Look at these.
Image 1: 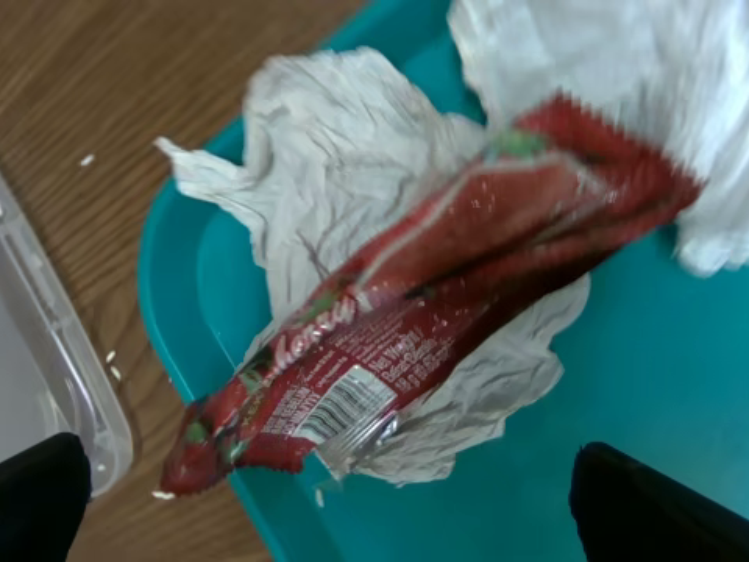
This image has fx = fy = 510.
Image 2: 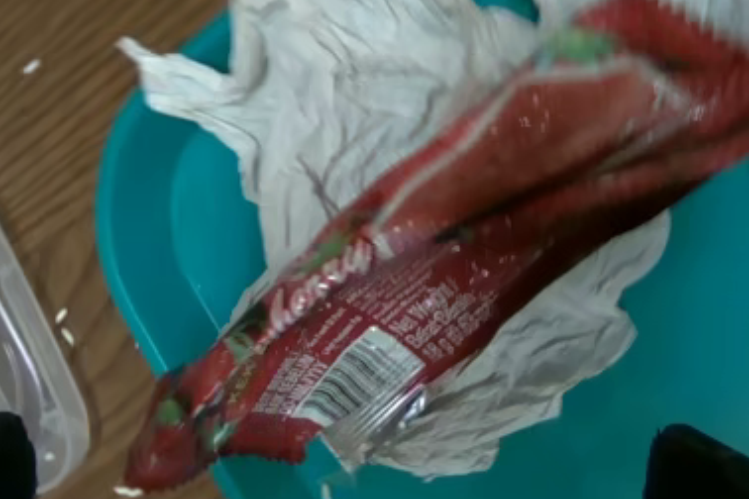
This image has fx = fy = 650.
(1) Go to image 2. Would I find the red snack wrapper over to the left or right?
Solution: right
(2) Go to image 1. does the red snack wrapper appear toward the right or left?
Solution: right
